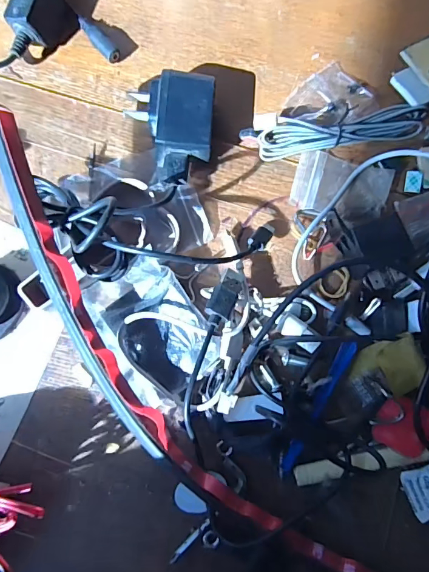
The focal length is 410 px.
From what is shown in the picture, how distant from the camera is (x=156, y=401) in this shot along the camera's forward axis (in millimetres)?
238

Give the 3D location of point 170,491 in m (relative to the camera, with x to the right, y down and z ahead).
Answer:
(-0.026, 0.121, 0.226)

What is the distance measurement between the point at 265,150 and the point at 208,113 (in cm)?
4.1

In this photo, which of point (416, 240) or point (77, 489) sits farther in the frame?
point (416, 240)

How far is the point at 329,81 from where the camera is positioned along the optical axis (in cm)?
28.3

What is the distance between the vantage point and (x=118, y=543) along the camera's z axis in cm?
21.9

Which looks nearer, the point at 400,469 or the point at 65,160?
the point at 400,469

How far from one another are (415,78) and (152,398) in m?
0.256

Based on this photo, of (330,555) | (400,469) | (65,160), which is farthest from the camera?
(65,160)

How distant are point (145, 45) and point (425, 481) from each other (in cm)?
32.7

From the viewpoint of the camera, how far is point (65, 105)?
27.9 cm

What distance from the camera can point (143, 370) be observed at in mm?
239

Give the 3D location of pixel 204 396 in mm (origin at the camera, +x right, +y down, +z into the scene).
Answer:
(-6, 66, 233)

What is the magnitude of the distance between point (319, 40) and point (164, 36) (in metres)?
0.102

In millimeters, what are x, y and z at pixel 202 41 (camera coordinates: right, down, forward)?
(-8, -159, 291)

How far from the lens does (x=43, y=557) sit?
0.217 meters

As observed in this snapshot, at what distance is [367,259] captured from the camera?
229 millimetres

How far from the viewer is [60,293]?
213 mm

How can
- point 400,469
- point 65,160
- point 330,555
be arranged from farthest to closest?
point 65,160, point 400,469, point 330,555

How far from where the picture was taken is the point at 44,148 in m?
0.272

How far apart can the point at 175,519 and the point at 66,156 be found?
233 mm

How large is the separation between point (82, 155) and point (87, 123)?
0.022m

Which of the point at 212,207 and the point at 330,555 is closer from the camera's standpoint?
the point at 330,555
